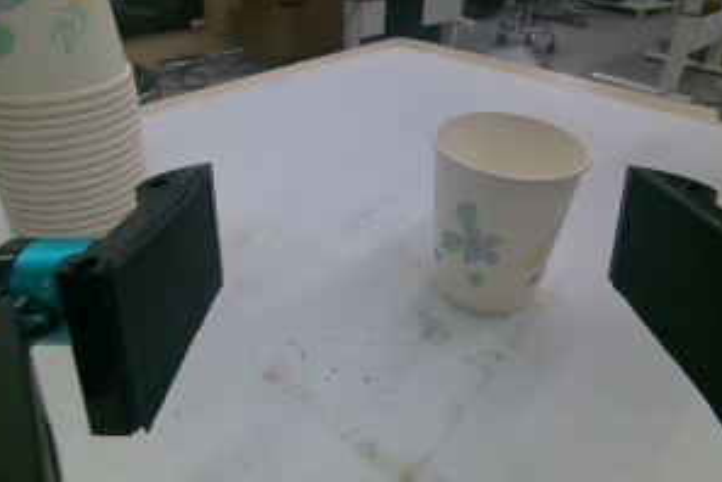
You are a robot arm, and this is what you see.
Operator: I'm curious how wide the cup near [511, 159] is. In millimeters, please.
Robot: Looks like 56 millimeters.
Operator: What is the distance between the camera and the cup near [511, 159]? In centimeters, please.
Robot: About 26.7 centimeters from the camera.
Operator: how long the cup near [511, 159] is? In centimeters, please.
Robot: I make the cup near [511, 159] about 9.7 centimeters.
